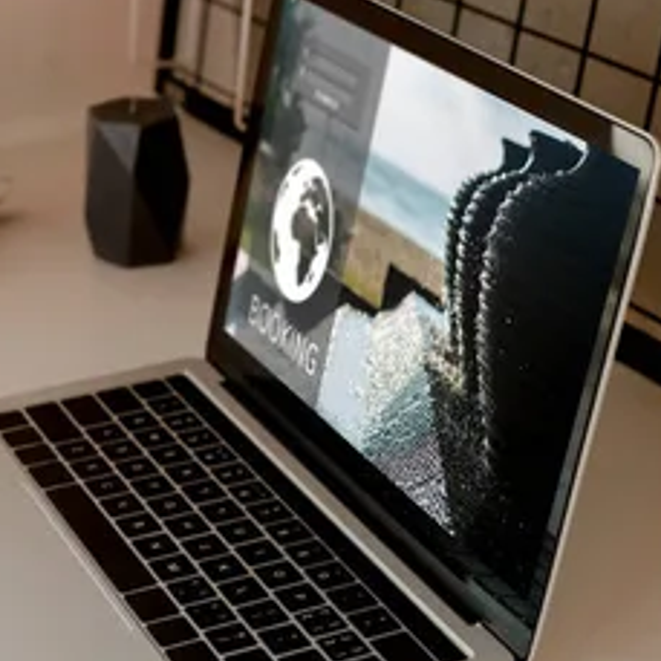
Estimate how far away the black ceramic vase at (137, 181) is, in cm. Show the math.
Edge pixels: (135, 95), (135, 268)
Physical size ~ 12.1 cm
Apparent size = 268 - 95 = 173 px
Focal length ~ 1720 px
Depth = focal length * physical size / apparent size = 1720 * 12.1 / 173 = 120.3 cm
